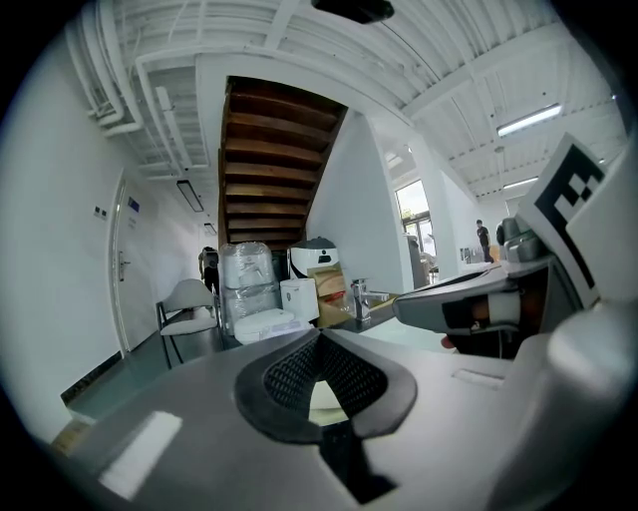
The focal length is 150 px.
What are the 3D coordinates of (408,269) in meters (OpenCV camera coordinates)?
(0.780, 0.135, 1.208)

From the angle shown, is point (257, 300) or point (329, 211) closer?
point (257, 300)

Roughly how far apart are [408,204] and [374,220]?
170.51 inches

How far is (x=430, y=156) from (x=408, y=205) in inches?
139.91

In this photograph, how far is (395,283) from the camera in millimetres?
1230

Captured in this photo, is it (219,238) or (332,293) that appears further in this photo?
(219,238)

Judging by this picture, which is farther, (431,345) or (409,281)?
(409,281)

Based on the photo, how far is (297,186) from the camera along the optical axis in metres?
2.070

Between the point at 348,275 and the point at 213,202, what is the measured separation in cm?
364.7

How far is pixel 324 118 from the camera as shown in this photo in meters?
1.371

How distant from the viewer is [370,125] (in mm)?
1265

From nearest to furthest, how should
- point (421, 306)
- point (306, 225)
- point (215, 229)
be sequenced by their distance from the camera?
point (421, 306) < point (306, 225) < point (215, 229)

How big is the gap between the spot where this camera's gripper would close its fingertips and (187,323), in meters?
1.428

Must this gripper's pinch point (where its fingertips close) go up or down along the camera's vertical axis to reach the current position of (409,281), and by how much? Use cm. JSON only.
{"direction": "down", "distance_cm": 18.8}

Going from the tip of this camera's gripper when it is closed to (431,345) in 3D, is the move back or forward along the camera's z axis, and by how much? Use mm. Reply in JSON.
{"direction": "forward", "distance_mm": 228}

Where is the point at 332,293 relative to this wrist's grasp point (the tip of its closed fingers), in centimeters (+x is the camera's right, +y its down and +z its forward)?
(11.0, 30.7, 123.5)

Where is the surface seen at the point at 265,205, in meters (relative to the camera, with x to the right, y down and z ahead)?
(-0.792, -0.730, 2.080)

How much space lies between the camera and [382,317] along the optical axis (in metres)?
0.583

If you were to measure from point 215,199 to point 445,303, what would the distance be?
415.2cm

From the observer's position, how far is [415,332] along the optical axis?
43.0 cm

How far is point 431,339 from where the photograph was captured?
363 mm

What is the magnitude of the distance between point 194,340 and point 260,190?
214.4 centimetres

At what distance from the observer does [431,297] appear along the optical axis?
0.317 ft

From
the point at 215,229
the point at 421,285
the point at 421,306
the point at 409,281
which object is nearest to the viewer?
the point at 421,306

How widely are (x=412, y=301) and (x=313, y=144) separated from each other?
2.073m

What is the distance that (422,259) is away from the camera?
1793 millimetres

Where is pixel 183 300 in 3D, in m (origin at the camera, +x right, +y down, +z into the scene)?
(-1.234, 0.422, 1.060)
